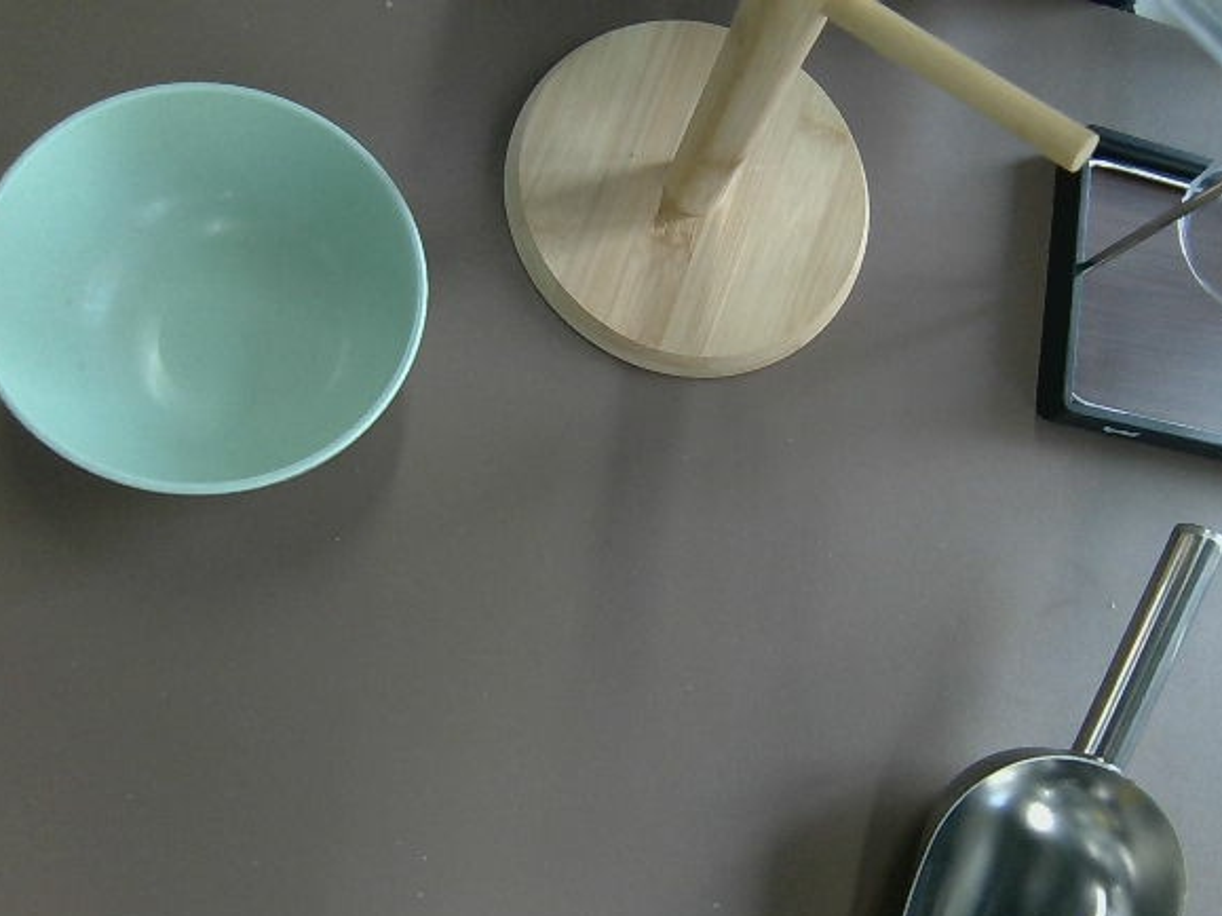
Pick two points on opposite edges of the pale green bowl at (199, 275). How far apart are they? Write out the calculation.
True size ≈ 13.3 cm
Opposite edges: (197, 85), (197, 492)
Apparent size = 492 - 85 = 407 px
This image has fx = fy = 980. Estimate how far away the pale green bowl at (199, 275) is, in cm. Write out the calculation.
Distance = focal length × true size / apparent size = 980 × 13.3 / 407 = 32.0 cm
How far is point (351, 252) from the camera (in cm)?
33.9
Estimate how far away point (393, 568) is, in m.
0.35
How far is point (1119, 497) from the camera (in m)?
0.42
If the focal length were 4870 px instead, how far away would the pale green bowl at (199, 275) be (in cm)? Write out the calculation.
Distance = focal length × true size / apparent size = 4870 × 13.3 / 407 = 159.1 cm
